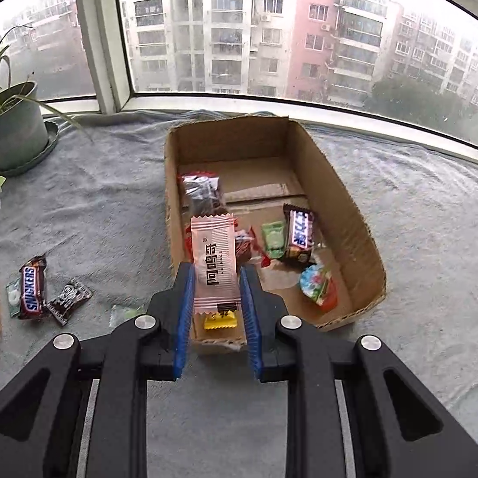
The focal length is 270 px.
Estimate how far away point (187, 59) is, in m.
0.41
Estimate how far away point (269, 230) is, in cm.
28.4
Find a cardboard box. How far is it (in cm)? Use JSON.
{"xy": [266, 161], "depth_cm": 35.7}
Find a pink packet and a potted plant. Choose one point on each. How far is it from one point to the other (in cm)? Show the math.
Pink packet: pixel (211, 232), depth ≈ 12.5 cm
Potted plant: pixel (6, 122), depth ≈ 29.9 cm
Offset in the image plane ≈ 33.9 cm
Depth offset = 29.9 - 12.5 = 17.4 cm
Total distance = sqrt(offset in the image plane^2 + depth offset^2) = sqrt(33.9^2 + 17.4^2) = 38.1 cm
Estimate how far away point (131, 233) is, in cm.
28.8
